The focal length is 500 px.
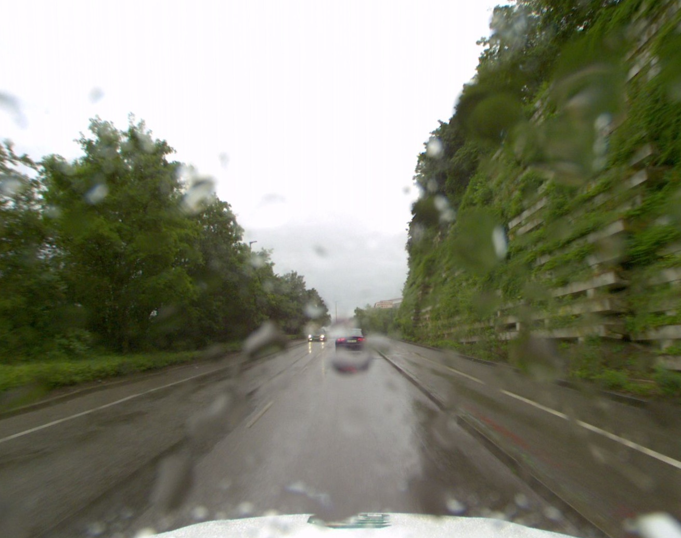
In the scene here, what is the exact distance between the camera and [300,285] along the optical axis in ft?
216

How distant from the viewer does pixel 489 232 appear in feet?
77.8

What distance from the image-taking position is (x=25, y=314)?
13.1 metres

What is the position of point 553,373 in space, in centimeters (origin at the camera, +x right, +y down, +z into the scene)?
(485, 238, 1126)

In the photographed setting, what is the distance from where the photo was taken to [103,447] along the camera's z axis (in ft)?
20.4

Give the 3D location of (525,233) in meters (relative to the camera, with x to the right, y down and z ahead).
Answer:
(7.14, -1.27, 19.63)

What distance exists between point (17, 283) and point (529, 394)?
39.8 ft

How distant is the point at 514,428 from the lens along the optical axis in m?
6.33

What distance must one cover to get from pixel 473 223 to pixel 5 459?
23.7 metres

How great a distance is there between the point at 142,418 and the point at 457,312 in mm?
20290

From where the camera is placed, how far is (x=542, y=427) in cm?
635

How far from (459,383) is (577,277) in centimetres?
432

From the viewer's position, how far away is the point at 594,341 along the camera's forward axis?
10.6 m

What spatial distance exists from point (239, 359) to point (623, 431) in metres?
19.1

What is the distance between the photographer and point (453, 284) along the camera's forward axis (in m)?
28.4

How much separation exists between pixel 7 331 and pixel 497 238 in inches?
727

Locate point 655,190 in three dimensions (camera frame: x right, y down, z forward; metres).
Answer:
(7.25, -1.72, 11.84)

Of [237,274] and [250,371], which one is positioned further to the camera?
[237,274]

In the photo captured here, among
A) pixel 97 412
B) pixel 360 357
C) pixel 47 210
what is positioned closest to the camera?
pixel 97 412

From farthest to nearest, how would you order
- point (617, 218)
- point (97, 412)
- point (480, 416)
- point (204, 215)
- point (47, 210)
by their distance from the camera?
point (204, 215), point (47, 210), point (617, 218), point (97, 412), point (480, 416)

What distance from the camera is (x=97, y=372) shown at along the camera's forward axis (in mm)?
12573

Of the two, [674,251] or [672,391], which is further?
[674,251]

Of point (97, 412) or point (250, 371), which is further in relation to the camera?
point (250, 371)
